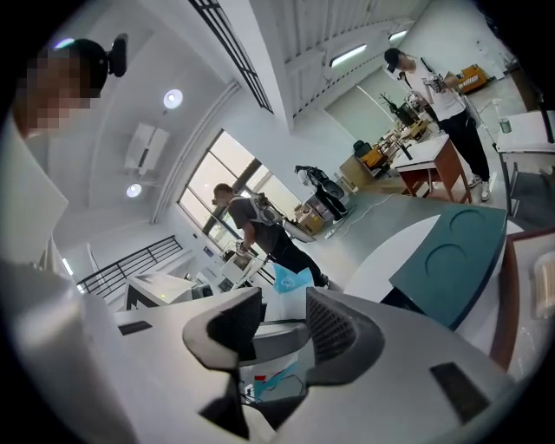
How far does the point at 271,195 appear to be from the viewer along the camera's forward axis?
14.222ft

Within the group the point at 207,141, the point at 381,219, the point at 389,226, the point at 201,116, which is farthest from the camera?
the point at 207,141

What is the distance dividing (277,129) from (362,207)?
11.128 ft

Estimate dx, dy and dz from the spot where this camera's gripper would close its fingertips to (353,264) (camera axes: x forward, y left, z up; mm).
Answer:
(1361, -896, -444)

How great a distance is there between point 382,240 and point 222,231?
5.064 metres

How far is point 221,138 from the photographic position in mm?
4187

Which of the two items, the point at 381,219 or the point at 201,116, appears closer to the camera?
the point at 381,219

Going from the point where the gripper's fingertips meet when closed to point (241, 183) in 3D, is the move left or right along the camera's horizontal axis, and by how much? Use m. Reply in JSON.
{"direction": "left", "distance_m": 1.388}

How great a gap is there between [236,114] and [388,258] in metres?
5.412

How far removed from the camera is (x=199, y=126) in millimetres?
3342

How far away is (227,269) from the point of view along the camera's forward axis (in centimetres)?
147.1

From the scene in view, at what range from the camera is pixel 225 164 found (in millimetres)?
4383

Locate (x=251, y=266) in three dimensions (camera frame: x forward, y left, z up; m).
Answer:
(1.560, 0.371, -0.531)

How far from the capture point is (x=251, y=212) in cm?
135.8

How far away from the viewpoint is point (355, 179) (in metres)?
3.500

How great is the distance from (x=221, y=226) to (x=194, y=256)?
184.0 centimetres

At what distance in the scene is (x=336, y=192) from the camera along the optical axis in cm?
249.5

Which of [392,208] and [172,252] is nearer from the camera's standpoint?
[392,208]

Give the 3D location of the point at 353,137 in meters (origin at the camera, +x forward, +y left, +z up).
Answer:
(3.347, -2.235, 2.675)

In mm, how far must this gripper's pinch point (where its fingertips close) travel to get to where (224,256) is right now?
5338

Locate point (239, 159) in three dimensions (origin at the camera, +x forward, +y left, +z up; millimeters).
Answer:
(4266, 1461, 2286)

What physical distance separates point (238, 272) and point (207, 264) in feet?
14.631

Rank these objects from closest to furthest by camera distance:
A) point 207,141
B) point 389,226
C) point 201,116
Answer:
point 389,226, point 201,116, point 207,141

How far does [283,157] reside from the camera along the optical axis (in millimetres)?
3802

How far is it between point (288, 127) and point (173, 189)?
4.844m

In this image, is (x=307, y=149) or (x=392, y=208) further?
(x=307, y=149)

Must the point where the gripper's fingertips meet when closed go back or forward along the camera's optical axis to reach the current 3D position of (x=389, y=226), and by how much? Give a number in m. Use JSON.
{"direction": "forward", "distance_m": 1.226}
